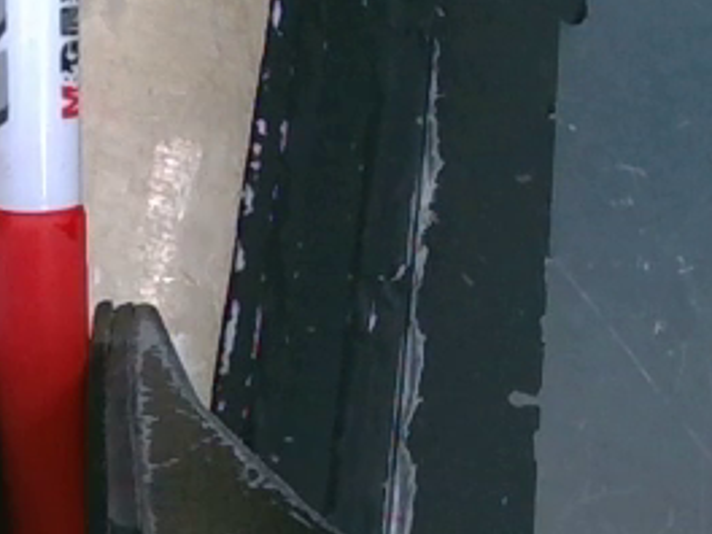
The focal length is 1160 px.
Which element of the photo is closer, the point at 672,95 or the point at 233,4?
the point at 233,4

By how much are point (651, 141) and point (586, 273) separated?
0.210 ft

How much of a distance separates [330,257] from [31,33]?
281mm

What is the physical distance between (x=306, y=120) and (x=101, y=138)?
73 mm

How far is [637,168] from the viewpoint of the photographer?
452 mm

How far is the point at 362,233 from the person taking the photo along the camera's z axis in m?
0.394

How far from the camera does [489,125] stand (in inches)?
16.73

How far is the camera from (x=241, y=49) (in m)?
0.392

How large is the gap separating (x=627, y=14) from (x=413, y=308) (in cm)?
15.8

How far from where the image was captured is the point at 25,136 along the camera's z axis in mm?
111

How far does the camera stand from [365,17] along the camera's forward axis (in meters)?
0.413

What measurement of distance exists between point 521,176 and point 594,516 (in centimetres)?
11.5

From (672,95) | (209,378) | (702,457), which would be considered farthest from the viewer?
(672,95)

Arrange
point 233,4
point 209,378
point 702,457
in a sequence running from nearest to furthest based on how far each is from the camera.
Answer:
1. point 209,378
2. point 233,4
3. point 702,457

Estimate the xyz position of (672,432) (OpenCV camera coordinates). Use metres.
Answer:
(0.105, 0.055, 0.433)

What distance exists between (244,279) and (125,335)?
248mm

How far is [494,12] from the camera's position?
17.21 inches

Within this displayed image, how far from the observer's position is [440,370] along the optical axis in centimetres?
39.4

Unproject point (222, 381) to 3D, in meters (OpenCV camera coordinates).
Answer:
(-0.042, 0.035, 0.364)

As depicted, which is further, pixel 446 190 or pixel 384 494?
pixel 446 190

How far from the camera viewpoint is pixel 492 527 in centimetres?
39.0

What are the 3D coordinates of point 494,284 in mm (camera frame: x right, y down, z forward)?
(45, 5, 411)

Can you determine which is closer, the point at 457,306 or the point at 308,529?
the point at 308,529
